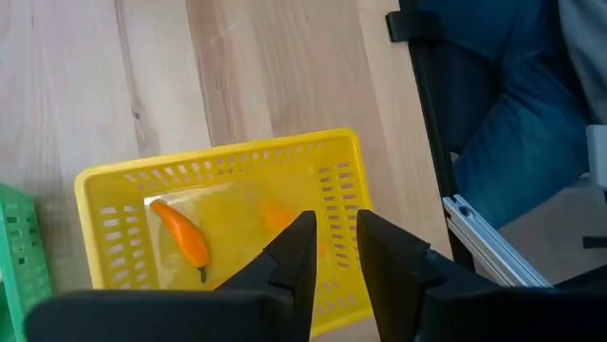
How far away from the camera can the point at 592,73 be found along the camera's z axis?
501 mm

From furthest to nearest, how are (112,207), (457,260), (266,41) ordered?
1. (457,260)
2. (266,41)
3. (112,207)

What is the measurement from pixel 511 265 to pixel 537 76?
0.507 meters

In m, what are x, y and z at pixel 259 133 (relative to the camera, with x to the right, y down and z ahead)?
(-0.035, -0.030, 0.229)

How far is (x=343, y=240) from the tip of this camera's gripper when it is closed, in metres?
0.107

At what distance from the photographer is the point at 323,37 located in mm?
252

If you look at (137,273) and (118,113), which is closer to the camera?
(137,273)

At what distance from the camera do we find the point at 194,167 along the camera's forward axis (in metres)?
0.174

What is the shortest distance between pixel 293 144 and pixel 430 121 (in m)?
0.157

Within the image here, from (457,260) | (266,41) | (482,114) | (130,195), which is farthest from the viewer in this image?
(482,114)

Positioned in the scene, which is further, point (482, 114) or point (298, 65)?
point (482, 114)

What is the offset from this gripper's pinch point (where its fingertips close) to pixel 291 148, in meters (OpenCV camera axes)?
(-0.019, -0.034, 0.073)

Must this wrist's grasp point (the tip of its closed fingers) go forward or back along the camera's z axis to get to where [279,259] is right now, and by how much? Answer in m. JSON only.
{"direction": "back", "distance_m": 0.041}

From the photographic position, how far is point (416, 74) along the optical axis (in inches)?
10.77

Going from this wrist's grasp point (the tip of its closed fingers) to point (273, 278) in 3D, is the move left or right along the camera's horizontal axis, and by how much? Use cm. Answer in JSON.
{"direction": "left", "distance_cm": 1.6}

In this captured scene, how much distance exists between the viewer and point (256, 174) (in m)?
0.221

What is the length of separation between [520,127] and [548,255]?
4.073 ft

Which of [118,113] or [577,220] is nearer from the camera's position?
[118,113]

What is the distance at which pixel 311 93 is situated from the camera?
0.801 ft

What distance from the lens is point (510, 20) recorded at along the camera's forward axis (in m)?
0.581

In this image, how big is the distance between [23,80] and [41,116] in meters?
0.024

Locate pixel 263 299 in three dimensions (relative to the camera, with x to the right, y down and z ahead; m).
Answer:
(-0.006, 0.016, 0.040)

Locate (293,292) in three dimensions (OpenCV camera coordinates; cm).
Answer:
(-0.2, 2.3, 6.1)

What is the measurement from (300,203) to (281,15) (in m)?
0.149

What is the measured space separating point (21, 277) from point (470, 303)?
190 mm

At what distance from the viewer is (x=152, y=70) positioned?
21.1 centimetres

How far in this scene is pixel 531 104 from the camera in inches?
22.19
